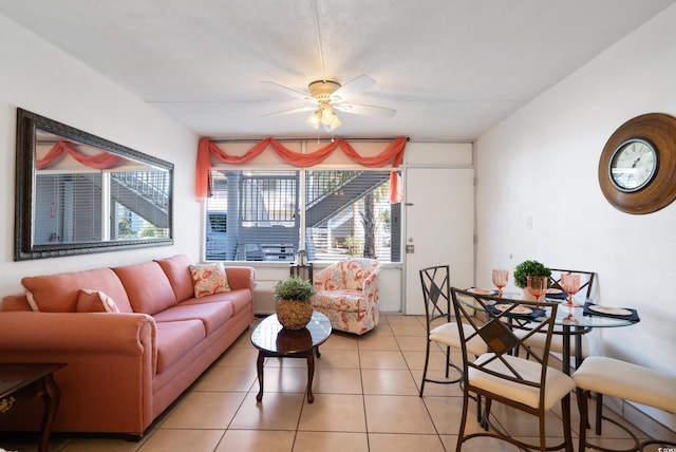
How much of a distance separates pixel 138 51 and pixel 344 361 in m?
3.11

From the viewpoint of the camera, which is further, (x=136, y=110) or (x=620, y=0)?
(x=136, y=110)

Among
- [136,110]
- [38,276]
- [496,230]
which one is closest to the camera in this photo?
[38,276]

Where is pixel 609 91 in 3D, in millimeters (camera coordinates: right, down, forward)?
(1985, -983, 2152)

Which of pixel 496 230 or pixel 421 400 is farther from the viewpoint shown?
pixel 496 230

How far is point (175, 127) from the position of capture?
3.73m

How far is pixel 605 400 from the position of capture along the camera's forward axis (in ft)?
7.14

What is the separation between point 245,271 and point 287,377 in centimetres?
151

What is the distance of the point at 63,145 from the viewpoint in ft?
7.49

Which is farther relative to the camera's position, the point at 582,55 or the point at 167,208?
the point at 167,208

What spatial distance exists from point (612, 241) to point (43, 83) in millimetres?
4247

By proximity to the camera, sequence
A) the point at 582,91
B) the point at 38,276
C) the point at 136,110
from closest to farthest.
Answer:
the point at 38,276 → the point at 582,91 → the point at 136,110

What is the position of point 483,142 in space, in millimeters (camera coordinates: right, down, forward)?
(2018, -1167, 4098)

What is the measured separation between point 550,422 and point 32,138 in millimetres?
4014

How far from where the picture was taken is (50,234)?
217cm

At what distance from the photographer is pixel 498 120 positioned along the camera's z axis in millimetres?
3605

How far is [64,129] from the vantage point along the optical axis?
2.26m

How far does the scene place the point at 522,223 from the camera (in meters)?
3.21

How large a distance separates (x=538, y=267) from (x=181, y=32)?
2.88m

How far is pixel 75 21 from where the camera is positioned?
1931 millimetres

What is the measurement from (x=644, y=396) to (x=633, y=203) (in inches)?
47.1

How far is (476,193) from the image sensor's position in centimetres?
425

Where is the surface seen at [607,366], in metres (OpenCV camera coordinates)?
(1.49, 0.78, 1.63)
